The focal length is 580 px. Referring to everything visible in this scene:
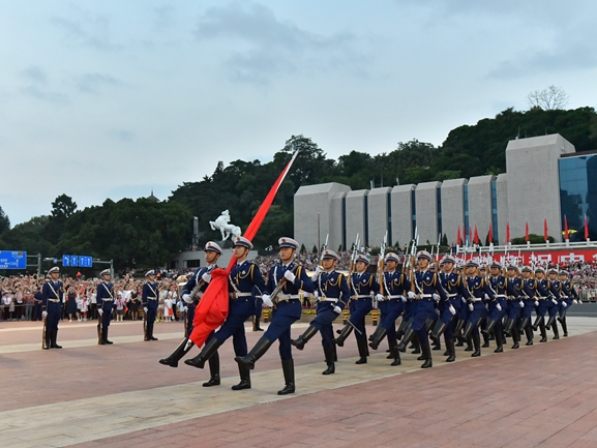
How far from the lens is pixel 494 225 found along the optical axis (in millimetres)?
60424

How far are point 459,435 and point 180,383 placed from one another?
442cm

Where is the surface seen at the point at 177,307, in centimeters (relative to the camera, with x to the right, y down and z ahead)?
(-545, 377, 2593)

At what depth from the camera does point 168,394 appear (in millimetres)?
7281

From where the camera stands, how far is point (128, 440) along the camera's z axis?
16.4ft

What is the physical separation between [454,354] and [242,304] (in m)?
5.33

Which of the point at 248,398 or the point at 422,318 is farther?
the point at 422,318

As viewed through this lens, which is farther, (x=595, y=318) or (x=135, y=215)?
(x=135, y=215)

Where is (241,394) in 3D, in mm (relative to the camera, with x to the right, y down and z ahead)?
(-713, 2139, 7228)

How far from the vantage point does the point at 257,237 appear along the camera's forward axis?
77.9 m

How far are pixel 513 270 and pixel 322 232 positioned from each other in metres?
55.5

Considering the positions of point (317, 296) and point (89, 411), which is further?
point (317, 296)

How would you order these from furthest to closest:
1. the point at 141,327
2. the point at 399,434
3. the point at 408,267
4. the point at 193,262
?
the point at 193,262, the point at 141,327, the point at 408,267, the point at 399,434

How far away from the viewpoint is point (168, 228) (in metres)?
66.5

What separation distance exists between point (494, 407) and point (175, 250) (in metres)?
64.2

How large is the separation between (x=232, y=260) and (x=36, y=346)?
8876 millimetres

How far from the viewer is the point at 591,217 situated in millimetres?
54588

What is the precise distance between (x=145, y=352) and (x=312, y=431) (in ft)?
27.2

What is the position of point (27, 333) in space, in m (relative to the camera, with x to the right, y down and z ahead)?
(-8.78, 3.55, 18.62)

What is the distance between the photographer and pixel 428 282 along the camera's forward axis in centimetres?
1041

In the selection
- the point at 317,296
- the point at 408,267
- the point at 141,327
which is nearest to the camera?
the point at 317,296

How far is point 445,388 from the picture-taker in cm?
769

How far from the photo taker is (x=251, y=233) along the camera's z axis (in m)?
8.24
